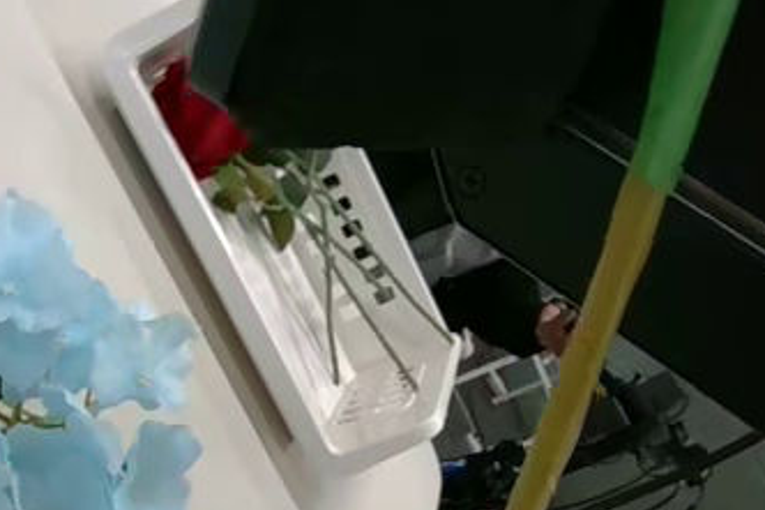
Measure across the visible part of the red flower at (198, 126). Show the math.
Physical size ≈ 7.6 cm
Edge pixels: (163, 77), (224, 161)
Apparent size = √((224 − 163)² + (161 − 77)²) = 104 px
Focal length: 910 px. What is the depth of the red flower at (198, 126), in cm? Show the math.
Distance = focal length × physical size / apparent size = 910 × 7.6 / 104 = 66.5 cm
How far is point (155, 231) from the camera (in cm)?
65.4
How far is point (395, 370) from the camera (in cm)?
88.4
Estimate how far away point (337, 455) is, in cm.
69.8
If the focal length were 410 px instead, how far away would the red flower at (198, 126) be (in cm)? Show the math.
Distance = focal length × physical size / apparent size = 410 × 7.6 / 104 = 30.0 cm
